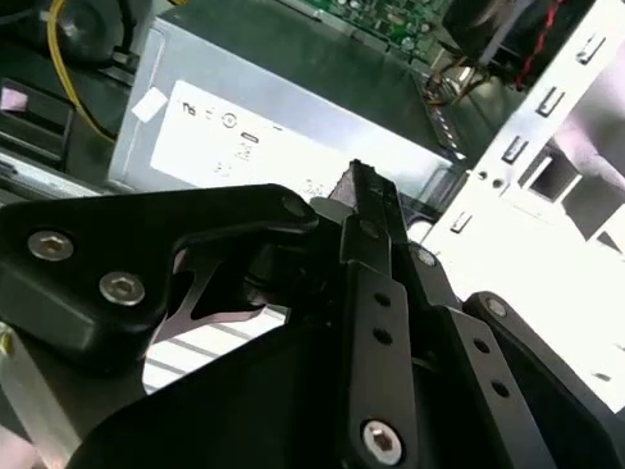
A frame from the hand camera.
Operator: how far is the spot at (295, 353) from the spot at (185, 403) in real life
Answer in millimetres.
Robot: around 22 millimetres
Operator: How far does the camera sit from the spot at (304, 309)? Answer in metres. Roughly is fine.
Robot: around 0.11 metres
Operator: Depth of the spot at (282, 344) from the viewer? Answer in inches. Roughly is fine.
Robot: around 3 inches
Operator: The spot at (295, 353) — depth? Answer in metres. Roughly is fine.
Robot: around 0.08 metres
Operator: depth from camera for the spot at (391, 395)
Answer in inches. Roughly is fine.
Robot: around 3 inches
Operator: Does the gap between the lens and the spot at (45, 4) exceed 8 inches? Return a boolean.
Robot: true
